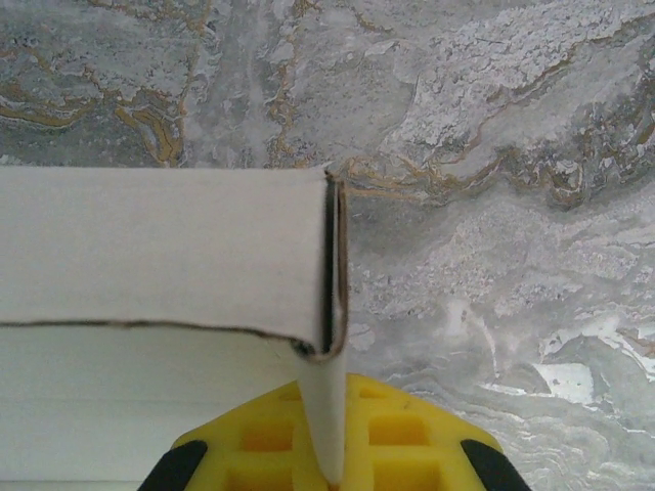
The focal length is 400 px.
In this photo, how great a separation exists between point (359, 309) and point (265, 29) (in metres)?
0.126

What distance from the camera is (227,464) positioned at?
5.8 cm

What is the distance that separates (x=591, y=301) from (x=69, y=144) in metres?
0.246

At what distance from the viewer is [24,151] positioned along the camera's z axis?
15.3 centimetres

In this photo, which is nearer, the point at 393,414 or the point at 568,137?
the point at 393,414

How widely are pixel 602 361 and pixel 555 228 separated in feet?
0.239

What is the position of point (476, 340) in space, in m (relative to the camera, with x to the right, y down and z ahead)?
(0.069, 0.044, 0.187)

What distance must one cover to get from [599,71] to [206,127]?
18.9cm

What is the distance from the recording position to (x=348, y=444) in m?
0.063

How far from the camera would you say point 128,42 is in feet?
0.517

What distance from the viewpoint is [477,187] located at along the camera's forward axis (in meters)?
0.185

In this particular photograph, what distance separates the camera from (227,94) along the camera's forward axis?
0.165 m

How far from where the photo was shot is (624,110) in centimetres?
19.7

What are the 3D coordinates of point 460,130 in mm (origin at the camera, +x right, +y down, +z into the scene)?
(60, -53, 183)

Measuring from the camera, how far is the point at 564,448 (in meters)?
0.198

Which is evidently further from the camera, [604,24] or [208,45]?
[604,24]

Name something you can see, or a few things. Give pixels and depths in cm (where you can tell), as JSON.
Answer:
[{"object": "paper box", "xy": [165, 246]}, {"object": "marbled table", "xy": [491, 152], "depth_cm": 18.6}]
